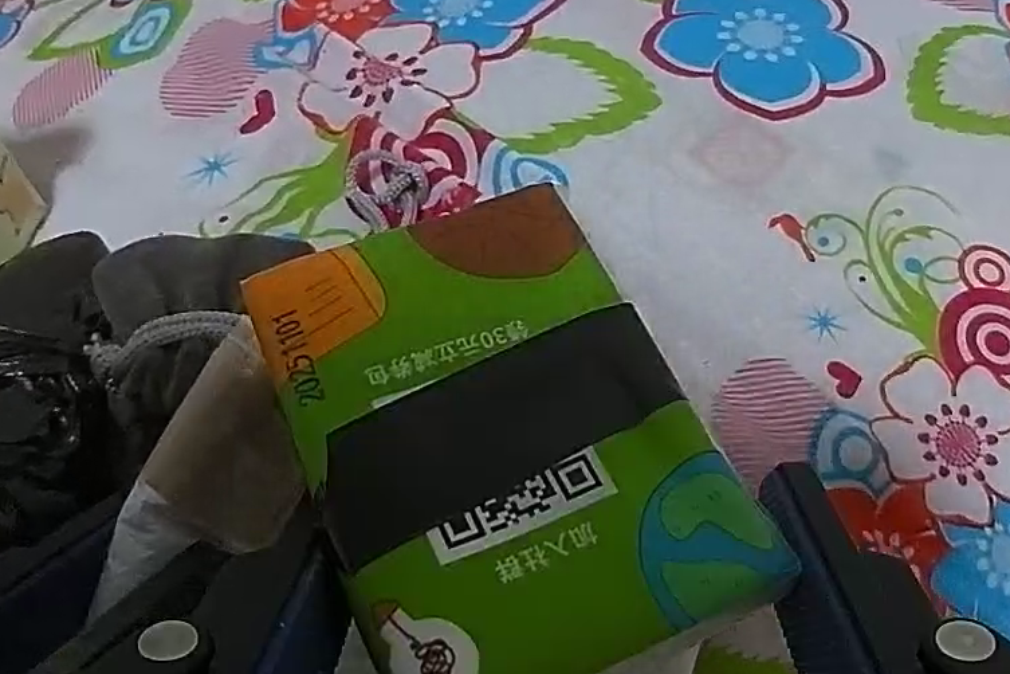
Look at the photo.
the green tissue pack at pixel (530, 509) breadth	0.05 m
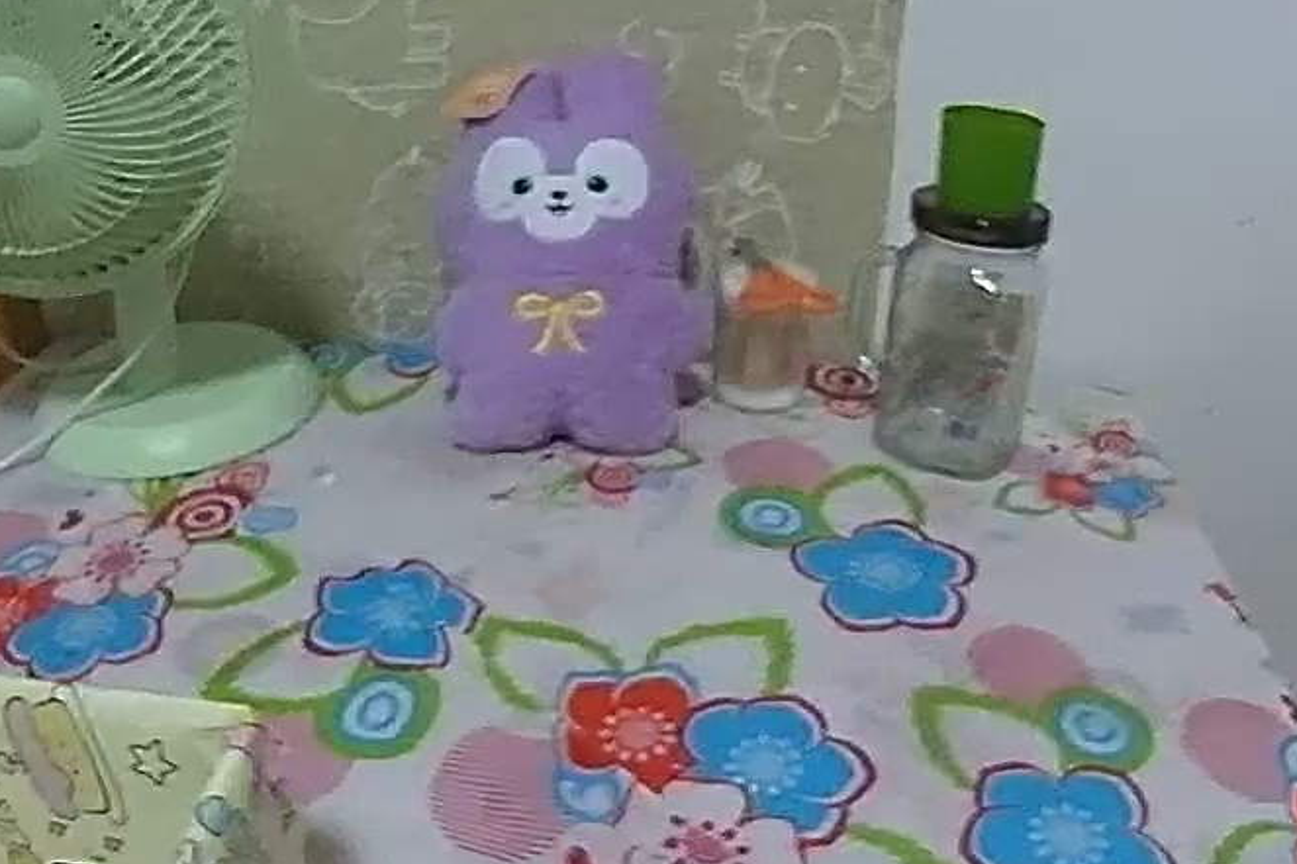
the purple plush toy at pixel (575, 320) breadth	0.13 m
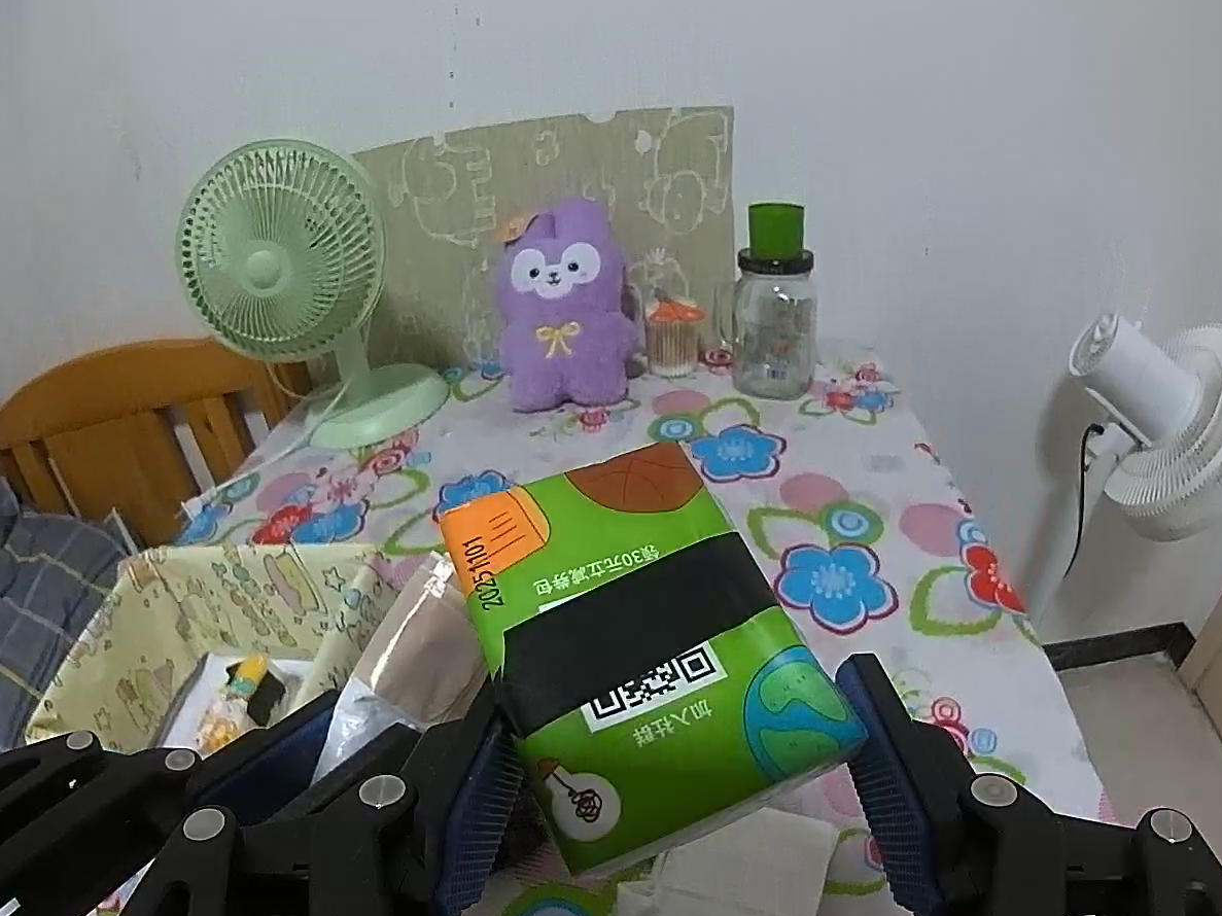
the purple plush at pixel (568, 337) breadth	0.12 m
